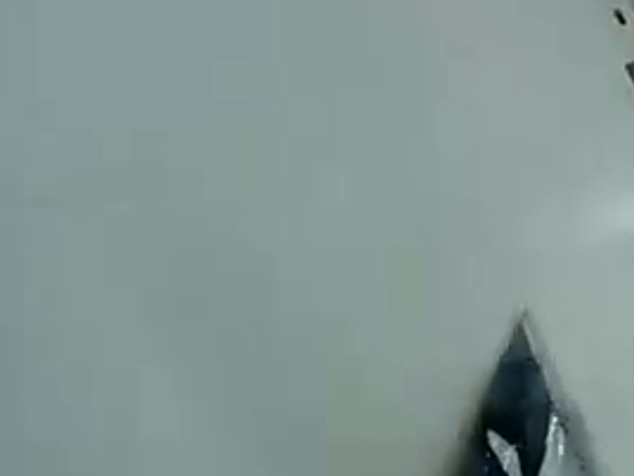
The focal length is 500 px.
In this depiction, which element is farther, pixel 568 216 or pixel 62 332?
pixel 568 216

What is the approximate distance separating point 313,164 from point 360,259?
0.091 ft

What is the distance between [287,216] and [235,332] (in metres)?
0.03

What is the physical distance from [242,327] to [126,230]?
0.102 ft

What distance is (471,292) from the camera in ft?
0.53

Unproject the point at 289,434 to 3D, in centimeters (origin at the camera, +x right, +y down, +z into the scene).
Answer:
(-0.7, 4.0, 9.9)

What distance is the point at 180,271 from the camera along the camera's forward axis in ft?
0.32

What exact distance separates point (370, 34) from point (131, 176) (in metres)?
0.11

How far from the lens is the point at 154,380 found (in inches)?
3.37

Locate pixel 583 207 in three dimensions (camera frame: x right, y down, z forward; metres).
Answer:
(0.161, -0.024, 0.278)

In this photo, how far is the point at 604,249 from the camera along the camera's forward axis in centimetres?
28.8

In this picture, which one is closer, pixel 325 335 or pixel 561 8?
pixel 325 335

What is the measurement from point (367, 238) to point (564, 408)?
12.4cm

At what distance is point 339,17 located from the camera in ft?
0.52

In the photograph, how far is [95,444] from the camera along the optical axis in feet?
0.24

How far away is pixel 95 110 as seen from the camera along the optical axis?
0.307 feet

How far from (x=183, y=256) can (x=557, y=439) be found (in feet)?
0.50

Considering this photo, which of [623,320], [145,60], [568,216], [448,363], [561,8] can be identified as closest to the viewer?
[145,60]

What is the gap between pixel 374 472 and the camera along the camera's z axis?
0.360 feet

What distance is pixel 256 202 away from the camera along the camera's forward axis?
11.4cm

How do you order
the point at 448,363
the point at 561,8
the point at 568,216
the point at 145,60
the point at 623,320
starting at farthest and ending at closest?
the point at 561,8 > the point at 623,320 > the point at 568,216 > the point at 448,363 > the point at 145,60

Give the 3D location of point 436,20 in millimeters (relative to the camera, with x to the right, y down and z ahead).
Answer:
(47, -100, 208)

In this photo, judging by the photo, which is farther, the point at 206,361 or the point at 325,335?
the point at 325,335
